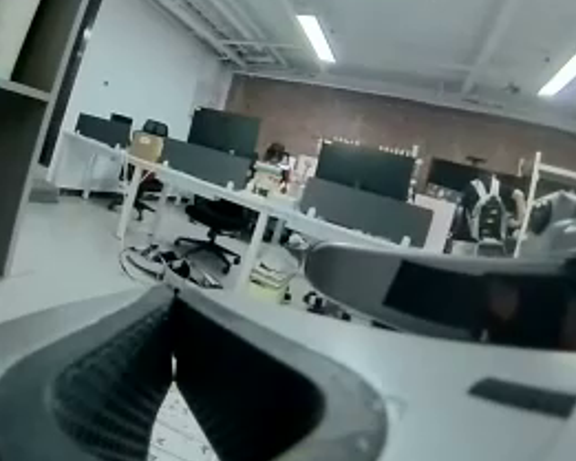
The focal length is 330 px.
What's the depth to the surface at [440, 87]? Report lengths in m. 4.7
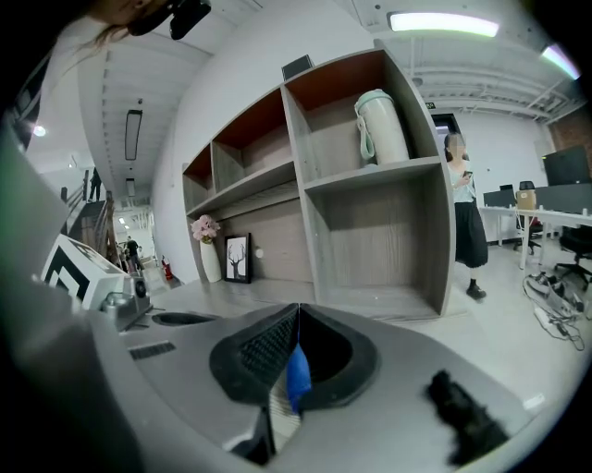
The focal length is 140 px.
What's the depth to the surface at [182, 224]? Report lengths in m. 1.1
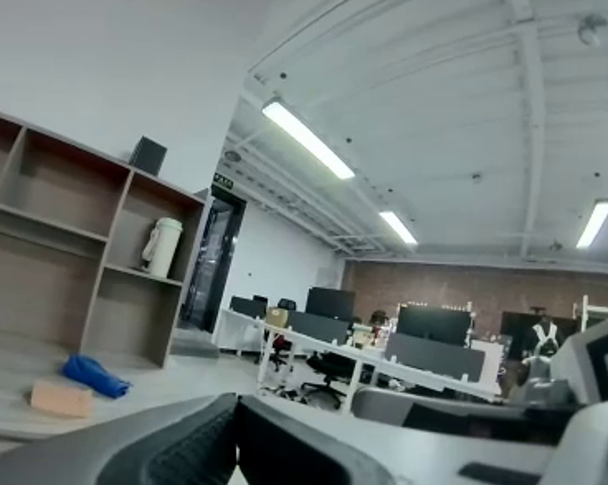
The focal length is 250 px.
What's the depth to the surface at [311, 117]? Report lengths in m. 2.5
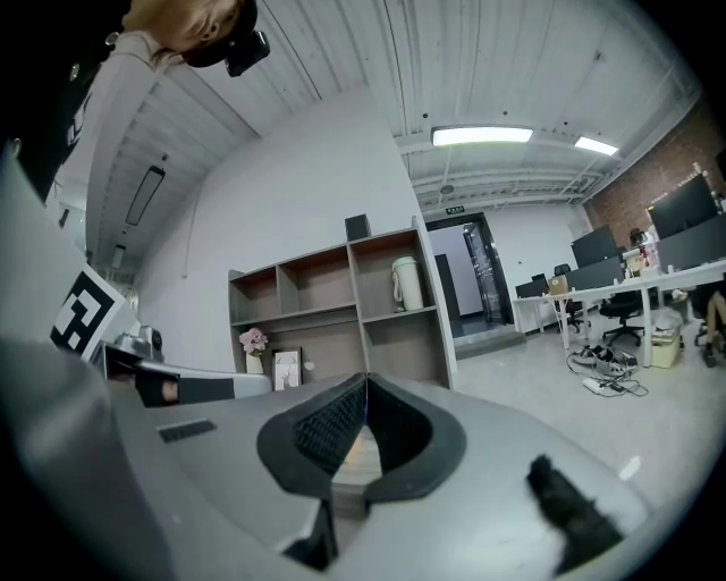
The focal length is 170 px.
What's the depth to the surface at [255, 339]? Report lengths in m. 0.7
